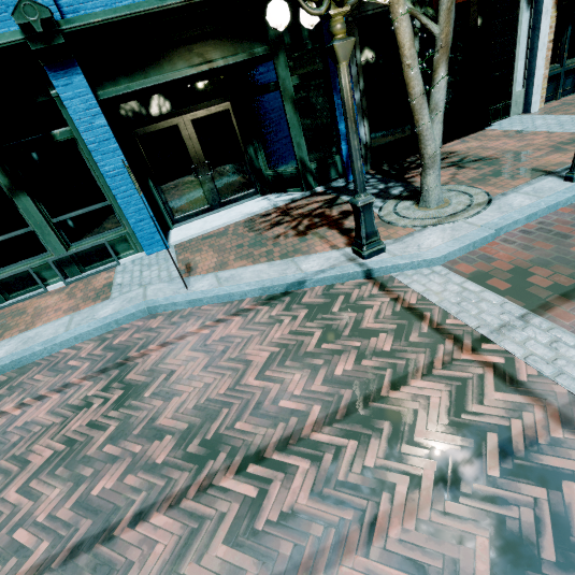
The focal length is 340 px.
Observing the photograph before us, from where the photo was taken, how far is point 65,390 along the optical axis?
4.51 metres

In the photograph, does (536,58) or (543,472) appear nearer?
(543,472)

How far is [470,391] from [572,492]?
951 mm

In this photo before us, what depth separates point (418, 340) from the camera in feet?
11.8

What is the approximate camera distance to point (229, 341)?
14.7ft

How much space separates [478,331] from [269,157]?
676 cm

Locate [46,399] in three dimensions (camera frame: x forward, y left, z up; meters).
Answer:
(4.45, 3.06, -1.44)

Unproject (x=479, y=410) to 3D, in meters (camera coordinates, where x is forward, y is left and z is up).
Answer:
(2.73, -1.60, -1.02)

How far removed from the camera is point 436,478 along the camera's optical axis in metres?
2.37

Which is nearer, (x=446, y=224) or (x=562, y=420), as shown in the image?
(x=562, y=420)

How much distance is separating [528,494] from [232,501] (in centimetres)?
211

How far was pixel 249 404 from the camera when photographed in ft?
11.3

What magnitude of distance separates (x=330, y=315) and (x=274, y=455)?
195 cm

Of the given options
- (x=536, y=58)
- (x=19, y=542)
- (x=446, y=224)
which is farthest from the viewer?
(x=536, y=58)

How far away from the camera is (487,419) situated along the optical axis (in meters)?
2.64

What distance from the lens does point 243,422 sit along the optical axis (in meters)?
3.28

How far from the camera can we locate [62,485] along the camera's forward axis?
323cm

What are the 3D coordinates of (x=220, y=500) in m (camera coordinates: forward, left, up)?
(2.68, 0.53, -1.71)

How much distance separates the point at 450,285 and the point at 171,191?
680 cm

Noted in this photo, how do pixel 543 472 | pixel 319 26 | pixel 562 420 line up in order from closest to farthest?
pixel 543 472
pixel 562 420
pixel 319 26

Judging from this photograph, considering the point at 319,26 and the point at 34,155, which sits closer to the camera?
the point at 34,155

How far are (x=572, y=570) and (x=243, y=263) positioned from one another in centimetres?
530

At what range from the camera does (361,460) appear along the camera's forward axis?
8.66ft
